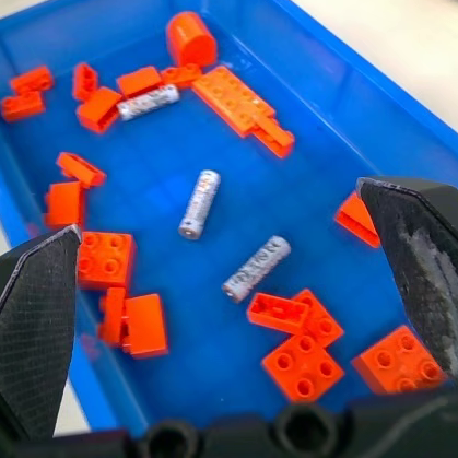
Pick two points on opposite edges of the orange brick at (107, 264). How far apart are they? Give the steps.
Physical size ~ 3.2 cm
Opposite edges: (107, 233), (107, 288)
Size in the image = 288 - 233 = 55 px
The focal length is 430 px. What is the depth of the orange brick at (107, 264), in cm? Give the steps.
Depth = focal length * physical size / size in the image = 430 * 3.2 / 55 = 25.0 cm
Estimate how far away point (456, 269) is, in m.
0.066
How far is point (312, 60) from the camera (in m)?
0.277
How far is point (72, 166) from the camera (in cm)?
28.3
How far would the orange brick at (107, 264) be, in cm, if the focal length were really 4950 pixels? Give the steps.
Depth = focal length * physical size / size in the image = 4950 * 3.2 / 55 = 288.0 cm
